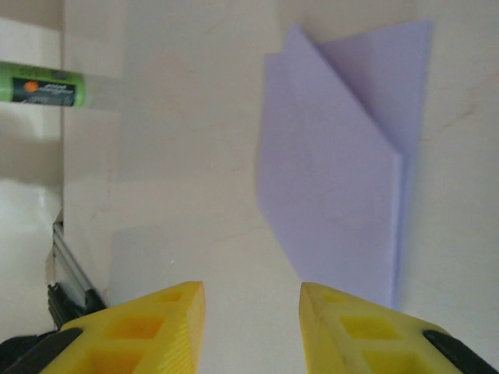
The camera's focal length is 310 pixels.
Q1. The gripper needs to line up with the tube at (43, 84); what side-to-side move does that take? A rough figure will do.
A1. left: 273 mm

Q2. Compute the distance along the gripper's forward axis from the finger tips to the plane at (335, 179). A rough figure will do.
A2. 85 mm

Q3. Compute the distance along the gripper's forward axis from the finger tips to the tube at (43, 84). A rough figure will do.
A3. 343 mm

Q4. To aim straight at the tube at (43, 84), how far up or down in the gripper's own frame should the gripper travel? A rough figure will do.
A4. up: 14 mm

Q5. By how much, and which way, is the plane at (335, 179) off to the side of the gripper? A rough figure will do.
A5. right: 46 mm

